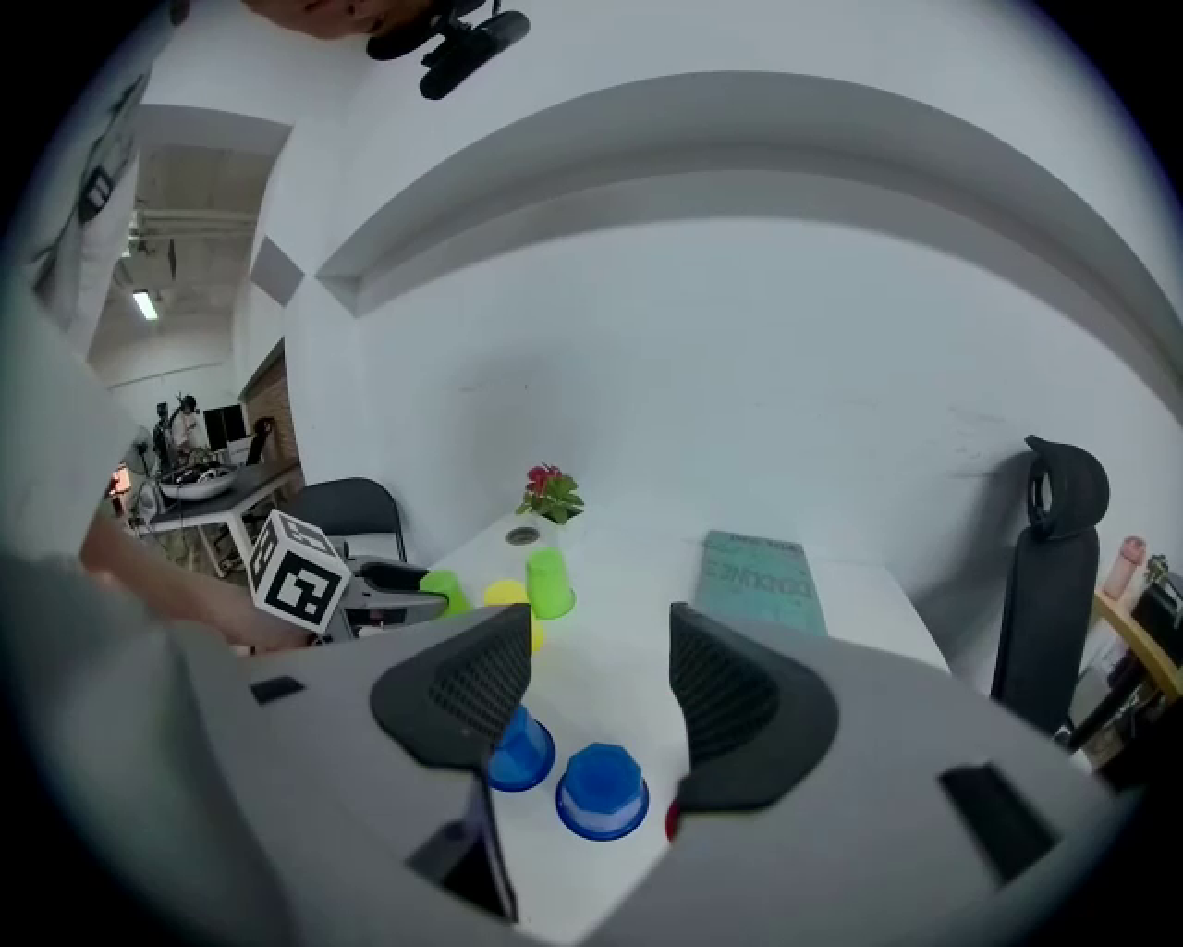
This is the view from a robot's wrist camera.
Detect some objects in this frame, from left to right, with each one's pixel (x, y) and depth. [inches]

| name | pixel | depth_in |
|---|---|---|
| black office chair | [389, 590] | 9.3 |
| lime green cup | [444, 583] | 11.6 |
| yellow cup | [505, 590] | 11.5 |
| red flower plant | [548, 492] | 18.2 |
| lime green cup | [549, 592] | 13.4 |
| teal book | [742, 578] | 14.2 |

